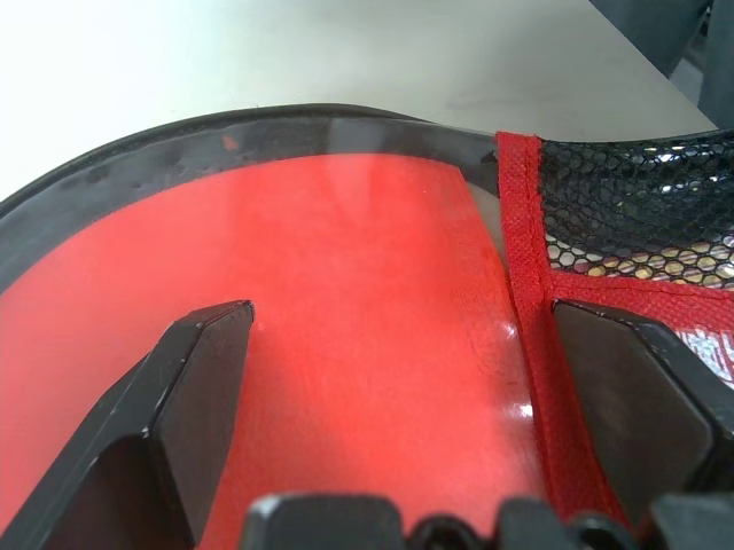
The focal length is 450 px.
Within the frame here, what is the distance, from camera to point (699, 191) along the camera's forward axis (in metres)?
0.114

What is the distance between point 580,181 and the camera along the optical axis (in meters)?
0.119

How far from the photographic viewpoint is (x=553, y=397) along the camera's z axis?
0.094 metres

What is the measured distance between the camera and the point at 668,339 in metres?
0.072

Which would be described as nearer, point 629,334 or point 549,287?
point 629,334

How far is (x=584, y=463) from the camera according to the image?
0.084m

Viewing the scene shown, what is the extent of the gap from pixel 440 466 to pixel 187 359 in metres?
0.055

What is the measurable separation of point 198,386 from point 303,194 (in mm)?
77

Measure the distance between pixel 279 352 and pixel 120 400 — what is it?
4.7 centimetres

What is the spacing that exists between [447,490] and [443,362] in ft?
0.088

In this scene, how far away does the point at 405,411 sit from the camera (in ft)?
0.325

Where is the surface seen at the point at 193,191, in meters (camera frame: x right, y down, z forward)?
(-0.054, -0.026, 0.139)

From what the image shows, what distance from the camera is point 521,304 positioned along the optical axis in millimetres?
107

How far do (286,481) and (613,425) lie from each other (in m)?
0.062

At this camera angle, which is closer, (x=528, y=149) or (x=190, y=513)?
(x=190, y=513)

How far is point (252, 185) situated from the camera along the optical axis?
0.457ft

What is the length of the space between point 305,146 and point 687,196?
0.361 ft

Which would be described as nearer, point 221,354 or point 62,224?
point 221,354

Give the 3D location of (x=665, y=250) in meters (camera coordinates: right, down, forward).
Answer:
(0.069, -0.006, 0.106)

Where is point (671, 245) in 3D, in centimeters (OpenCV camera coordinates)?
(7.2, -0.7, 10.9)

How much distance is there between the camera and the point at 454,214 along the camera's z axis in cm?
12.4
